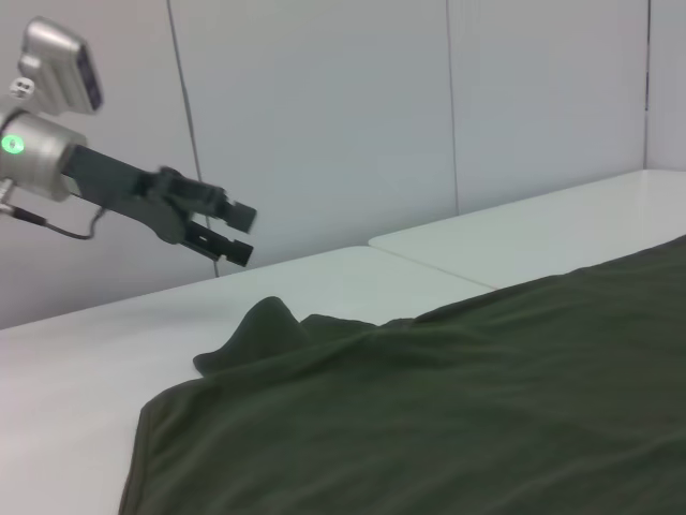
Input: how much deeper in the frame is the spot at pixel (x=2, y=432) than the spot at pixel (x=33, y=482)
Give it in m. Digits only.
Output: 0.07
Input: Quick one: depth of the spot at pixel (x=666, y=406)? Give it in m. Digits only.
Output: 0.42
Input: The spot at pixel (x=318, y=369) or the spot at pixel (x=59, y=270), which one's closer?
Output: spot at pixel (x=318, y=369)
